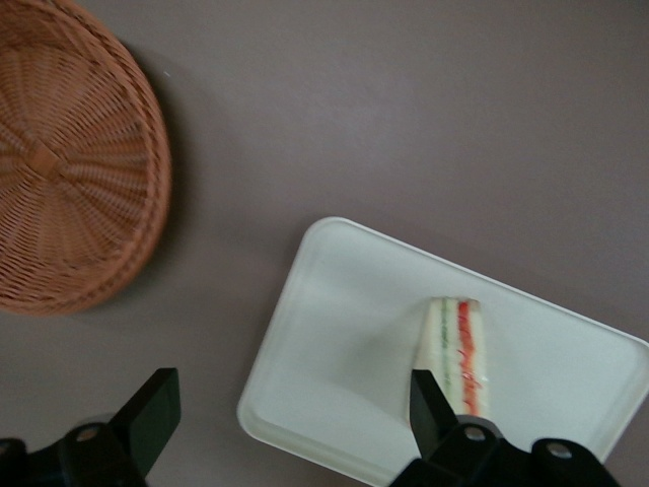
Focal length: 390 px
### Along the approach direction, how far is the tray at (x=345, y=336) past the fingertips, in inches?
9

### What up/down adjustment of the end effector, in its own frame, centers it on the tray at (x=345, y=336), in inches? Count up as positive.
-3

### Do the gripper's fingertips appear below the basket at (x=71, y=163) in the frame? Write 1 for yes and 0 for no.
1

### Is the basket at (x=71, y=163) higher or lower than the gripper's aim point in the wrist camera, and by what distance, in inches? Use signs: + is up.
4

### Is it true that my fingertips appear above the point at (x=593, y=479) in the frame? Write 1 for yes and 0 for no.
1

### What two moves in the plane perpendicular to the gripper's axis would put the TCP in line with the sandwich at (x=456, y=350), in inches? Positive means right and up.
(5, -3)

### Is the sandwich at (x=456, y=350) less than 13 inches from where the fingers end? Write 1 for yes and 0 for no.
1

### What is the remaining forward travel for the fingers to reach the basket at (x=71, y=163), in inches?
10

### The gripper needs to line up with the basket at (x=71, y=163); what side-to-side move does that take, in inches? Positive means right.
-9

